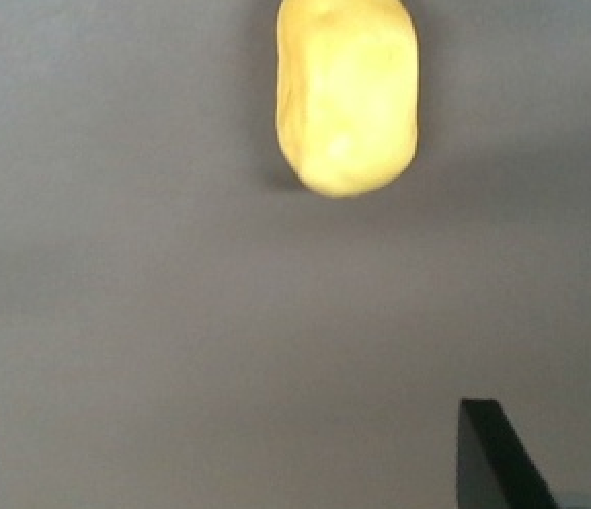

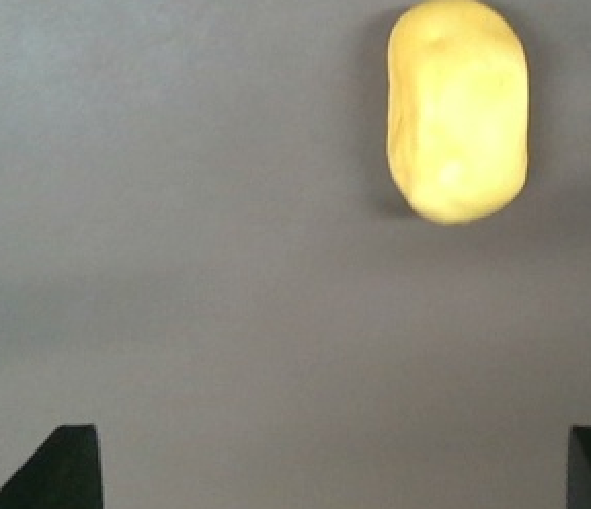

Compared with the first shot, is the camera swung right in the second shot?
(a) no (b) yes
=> a
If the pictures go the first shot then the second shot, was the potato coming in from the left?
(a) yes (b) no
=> a
